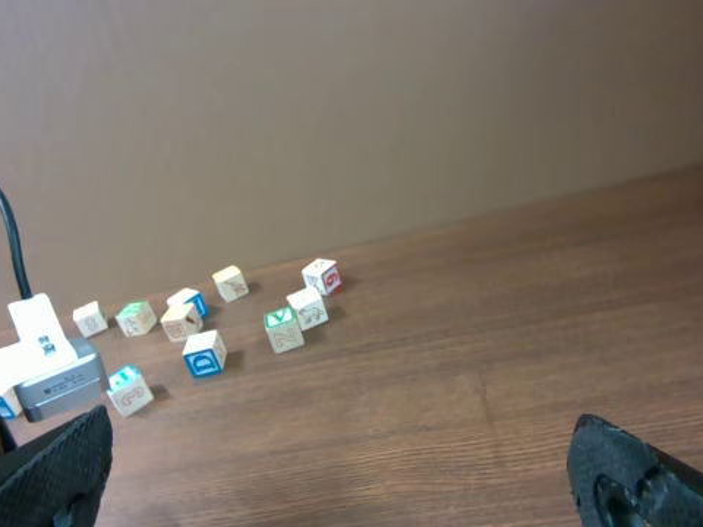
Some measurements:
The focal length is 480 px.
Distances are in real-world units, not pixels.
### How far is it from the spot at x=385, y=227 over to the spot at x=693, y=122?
about 39.2 centimeters

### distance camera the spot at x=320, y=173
about 59.5 centimeters

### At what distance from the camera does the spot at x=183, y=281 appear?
about 66.0 centimeters

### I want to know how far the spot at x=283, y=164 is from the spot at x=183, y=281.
about 22.3 centimeters

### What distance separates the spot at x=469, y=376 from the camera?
about 36.5 centimeters

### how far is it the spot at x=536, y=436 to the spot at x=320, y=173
about 40.0 centimeters

